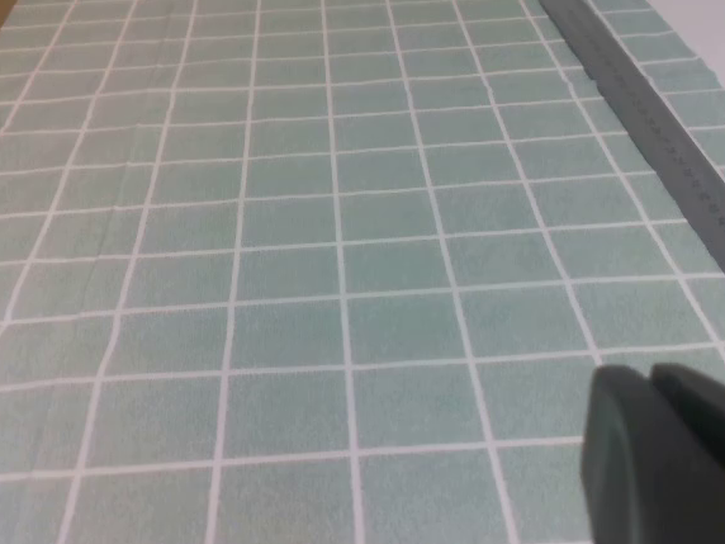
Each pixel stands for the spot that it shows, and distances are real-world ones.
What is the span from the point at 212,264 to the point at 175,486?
0.394 feet

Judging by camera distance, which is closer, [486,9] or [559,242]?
[559,242]

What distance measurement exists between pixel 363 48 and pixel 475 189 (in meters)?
0.180

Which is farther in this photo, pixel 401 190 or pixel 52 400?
pixel 401 190

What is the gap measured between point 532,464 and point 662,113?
0.871 feet

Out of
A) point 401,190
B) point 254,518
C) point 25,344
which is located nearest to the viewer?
point 254,518

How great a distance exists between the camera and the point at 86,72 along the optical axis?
509mm

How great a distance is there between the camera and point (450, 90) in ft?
1.562

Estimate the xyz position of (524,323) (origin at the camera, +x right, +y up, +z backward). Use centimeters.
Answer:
(6.7, -2.2, -31.8)

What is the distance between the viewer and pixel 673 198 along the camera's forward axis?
15.08 inches

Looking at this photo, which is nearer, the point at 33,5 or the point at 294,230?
the point at 294,230

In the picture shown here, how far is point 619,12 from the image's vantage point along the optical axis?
0.557 meters

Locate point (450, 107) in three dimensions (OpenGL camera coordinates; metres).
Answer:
(0.053, 0.099, -0.461)

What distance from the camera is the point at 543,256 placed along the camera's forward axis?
1.153 ft

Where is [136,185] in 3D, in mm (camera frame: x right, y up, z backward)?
(-120, 46, -405)

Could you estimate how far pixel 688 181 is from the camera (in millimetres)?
394

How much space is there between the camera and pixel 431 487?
0.851 ft

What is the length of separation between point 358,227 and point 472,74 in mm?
174

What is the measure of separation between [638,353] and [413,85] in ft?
0.799

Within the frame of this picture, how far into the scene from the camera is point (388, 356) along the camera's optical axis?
306mm

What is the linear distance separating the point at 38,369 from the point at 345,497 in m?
0.138

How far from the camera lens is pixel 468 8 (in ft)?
1.874

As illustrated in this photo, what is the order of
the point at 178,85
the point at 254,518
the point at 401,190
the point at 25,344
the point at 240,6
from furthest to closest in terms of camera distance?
the point at 240,6 > the point at 178,85 > the point at 401,190 > the point at 25,344 > the point at 254,518
